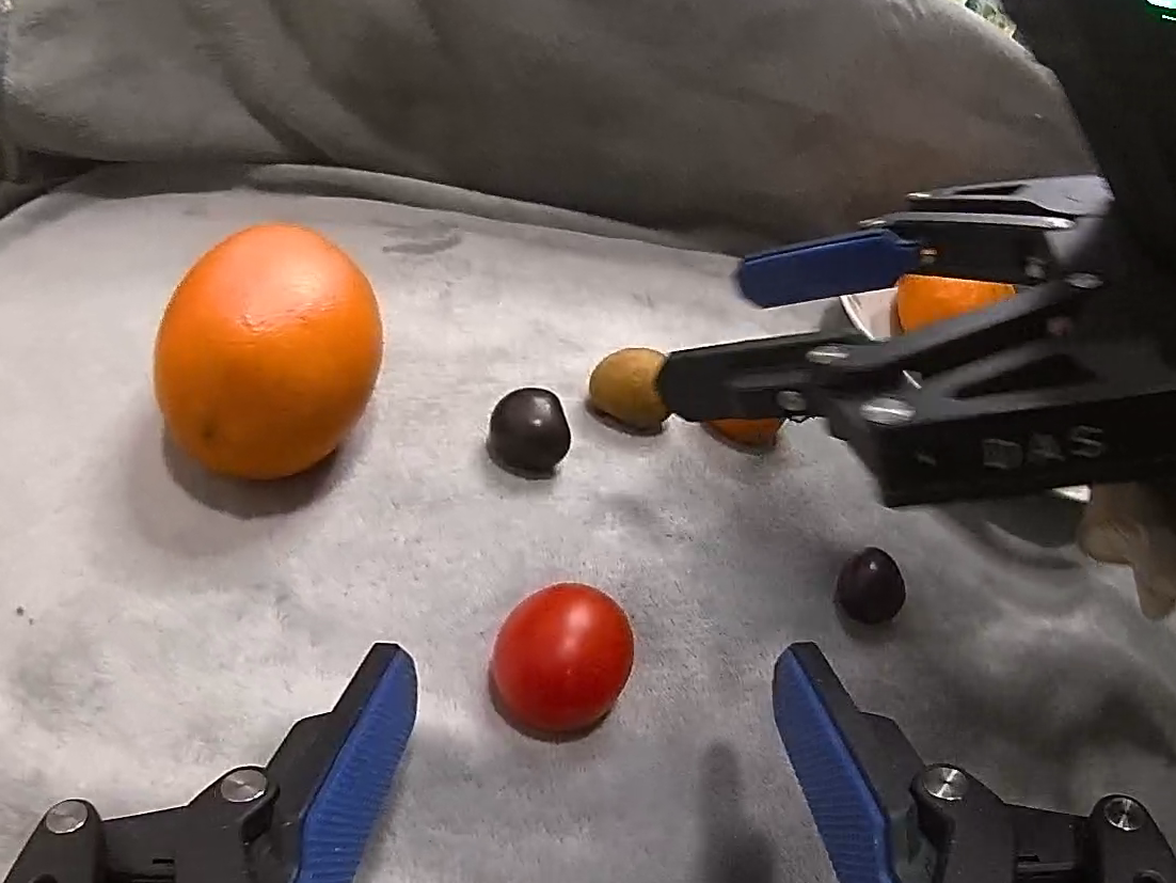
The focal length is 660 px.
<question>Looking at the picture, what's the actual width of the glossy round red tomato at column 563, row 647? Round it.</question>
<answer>My estimate is 0.03 meters.</answer>
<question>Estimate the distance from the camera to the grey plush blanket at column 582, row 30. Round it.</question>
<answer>Close to 0.24 meters.</answer>
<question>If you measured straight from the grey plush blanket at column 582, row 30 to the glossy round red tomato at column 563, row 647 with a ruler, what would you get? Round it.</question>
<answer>Roughly 0.26 meters in a straight line.</answer>
